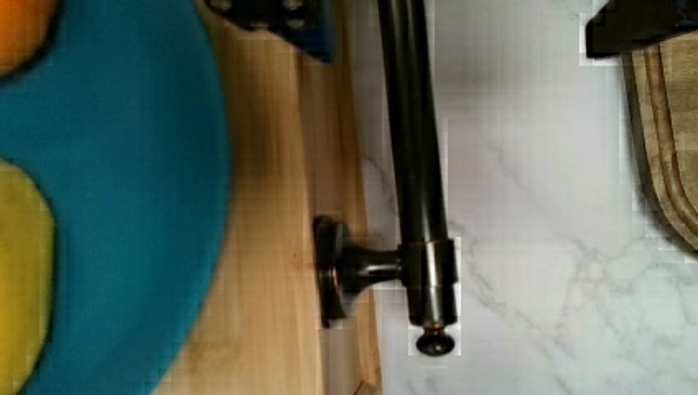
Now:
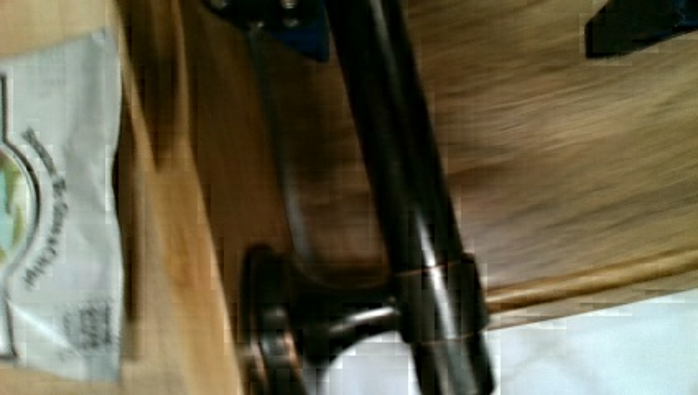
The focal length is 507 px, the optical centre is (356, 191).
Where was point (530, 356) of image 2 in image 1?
out of view
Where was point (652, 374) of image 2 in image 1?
out of view
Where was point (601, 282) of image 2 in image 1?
out of view
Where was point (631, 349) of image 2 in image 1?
out of view
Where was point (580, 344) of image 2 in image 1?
out of view
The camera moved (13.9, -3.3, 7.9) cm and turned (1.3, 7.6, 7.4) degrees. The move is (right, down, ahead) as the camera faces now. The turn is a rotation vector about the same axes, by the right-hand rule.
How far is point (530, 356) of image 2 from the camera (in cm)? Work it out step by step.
Same point in image 1: out of view, so can't triangulate
Depth ≈ 21.7 cm
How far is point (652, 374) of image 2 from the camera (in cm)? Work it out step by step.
Same point in image 1: out of view, so can't triangulate
Depth ≈ 21.3 cm
